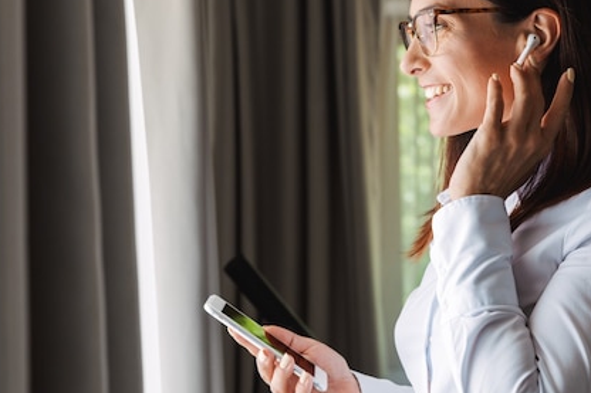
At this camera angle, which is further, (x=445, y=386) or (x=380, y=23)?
(x=380, y=23)

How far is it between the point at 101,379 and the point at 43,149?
189mm

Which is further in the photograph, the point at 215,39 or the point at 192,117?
the point at 215,39

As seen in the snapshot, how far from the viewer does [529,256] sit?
1064 millimetres

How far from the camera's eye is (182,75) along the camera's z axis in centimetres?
189

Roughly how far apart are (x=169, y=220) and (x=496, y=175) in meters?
0.95

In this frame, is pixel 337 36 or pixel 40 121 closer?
pixel 40 121

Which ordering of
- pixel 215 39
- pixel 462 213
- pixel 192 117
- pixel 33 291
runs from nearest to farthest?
pixel 33 291
pixel 462 213
pixel 192 117
pixel 215 39

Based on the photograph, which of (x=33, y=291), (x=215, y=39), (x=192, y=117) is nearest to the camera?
(x=33, y=291)

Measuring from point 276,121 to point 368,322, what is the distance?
80 centimetres

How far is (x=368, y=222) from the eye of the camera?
3624 millimetres

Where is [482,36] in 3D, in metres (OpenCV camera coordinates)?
(0.21, -0.18, 1.15)

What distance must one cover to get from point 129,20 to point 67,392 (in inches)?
39.3

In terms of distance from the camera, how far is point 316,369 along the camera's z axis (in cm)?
141

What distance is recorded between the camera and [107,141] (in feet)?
3.18

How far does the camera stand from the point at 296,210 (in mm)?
3676

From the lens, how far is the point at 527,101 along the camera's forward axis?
103 cm

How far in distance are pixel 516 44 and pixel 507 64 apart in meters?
0.03

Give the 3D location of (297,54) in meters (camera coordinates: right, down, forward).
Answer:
(0.01, -0.51, 3.68)

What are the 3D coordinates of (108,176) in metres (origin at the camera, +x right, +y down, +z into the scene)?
(-0.17, -0.02, 0.96)

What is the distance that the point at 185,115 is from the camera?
189 cm

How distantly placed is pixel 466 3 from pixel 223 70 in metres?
2.51

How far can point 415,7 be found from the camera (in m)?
1.20
